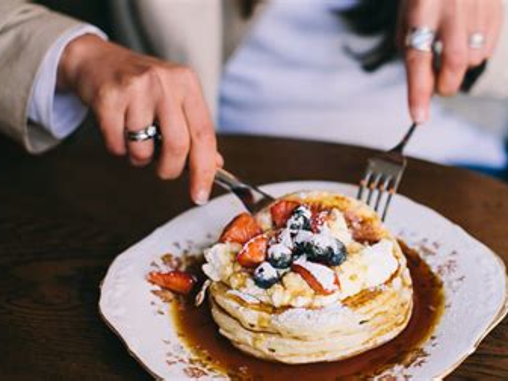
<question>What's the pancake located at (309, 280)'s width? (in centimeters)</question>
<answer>10.7</answer>
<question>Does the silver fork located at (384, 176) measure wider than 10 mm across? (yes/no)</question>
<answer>yes</answer>
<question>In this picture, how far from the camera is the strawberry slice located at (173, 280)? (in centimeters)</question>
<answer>68.0</answer>
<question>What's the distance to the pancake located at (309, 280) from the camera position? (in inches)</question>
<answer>24.8</answer>
